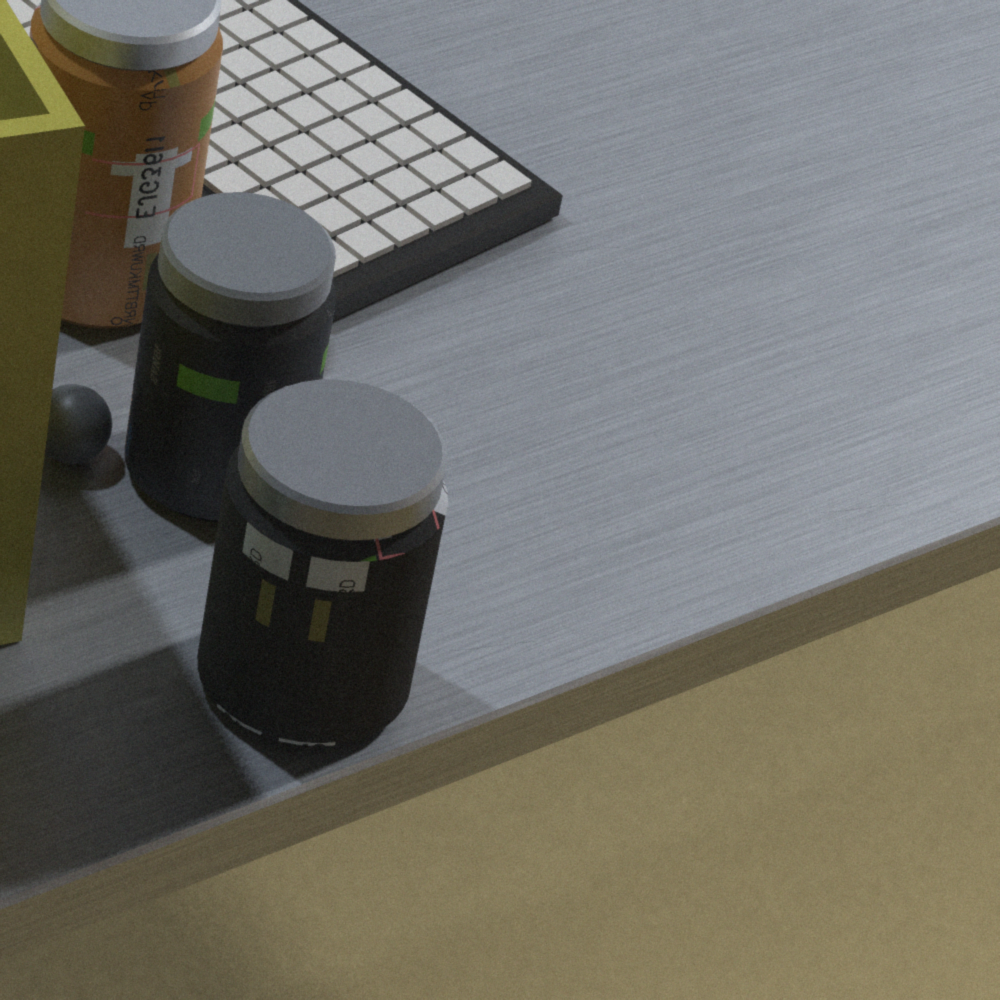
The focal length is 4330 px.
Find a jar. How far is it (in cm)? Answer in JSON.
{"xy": [223, 338], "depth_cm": 149.9}
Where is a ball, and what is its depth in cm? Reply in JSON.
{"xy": [77, 424], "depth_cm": 155.2}
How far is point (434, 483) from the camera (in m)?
1.43
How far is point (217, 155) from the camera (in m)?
1.70
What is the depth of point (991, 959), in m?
2.55
